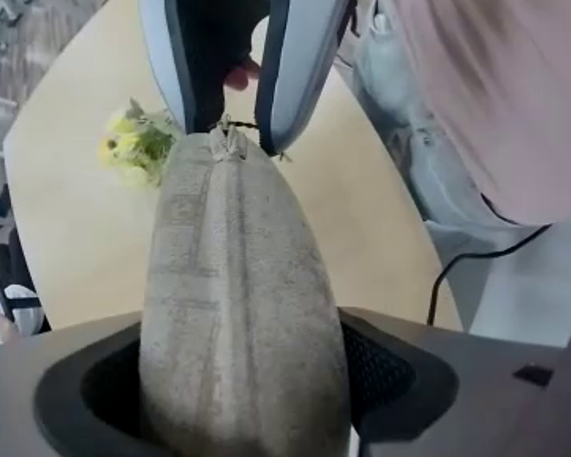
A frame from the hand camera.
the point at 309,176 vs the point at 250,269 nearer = the point at 250,269
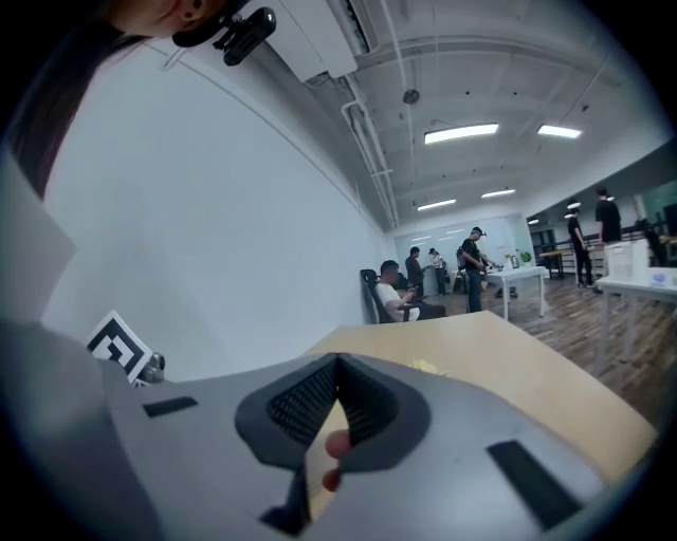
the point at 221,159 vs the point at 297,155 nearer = the point at 221,159
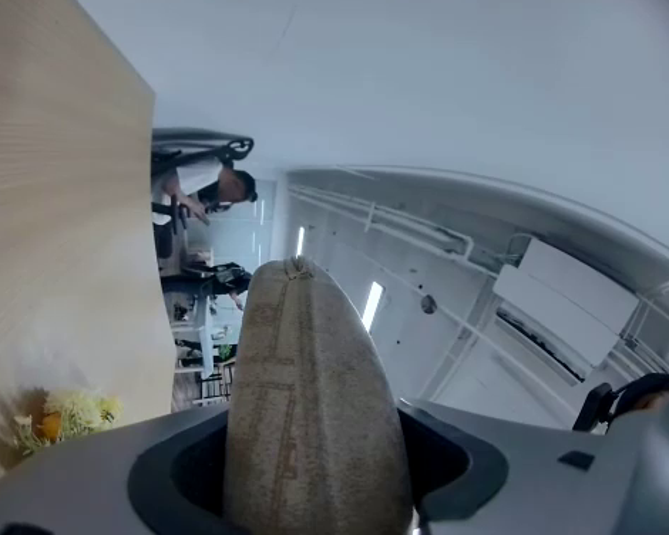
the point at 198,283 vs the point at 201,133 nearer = the point at 201,133
